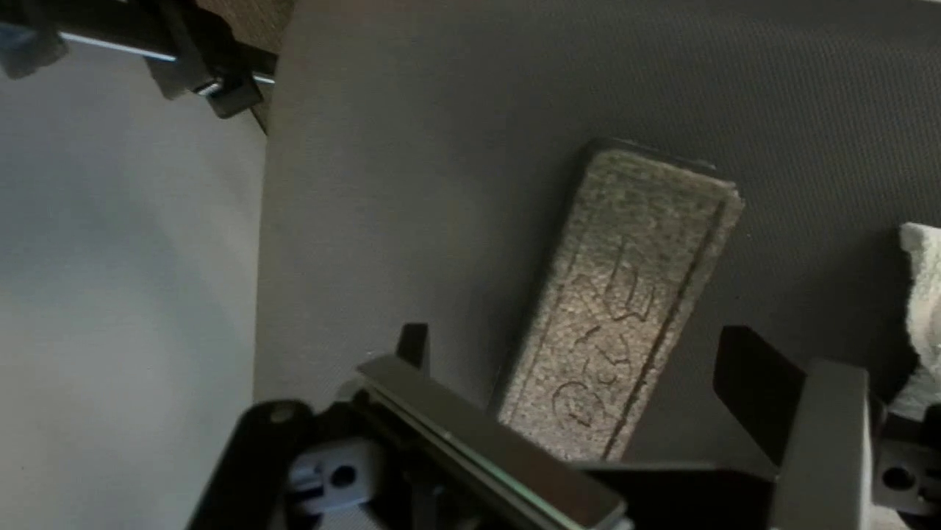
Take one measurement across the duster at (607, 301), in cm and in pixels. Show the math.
True size ≈ 5.5 cm
Opposite edges: (546, 271), (679, 337)
Size in the image = √((679 - 546)² + (337 - 271)²) = 148 px
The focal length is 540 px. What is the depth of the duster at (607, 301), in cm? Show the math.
Distance from the camera = focal length × true size / size in the image = 540 × 5.5 / 148 = 20.1 cm
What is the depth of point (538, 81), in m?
0.19
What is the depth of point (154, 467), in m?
0.47
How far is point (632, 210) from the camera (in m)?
0.20
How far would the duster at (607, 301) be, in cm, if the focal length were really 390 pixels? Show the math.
Distance from the camera = focal length × true size / size in the image = 390 × 5.5 / 148 = 14.5 cm
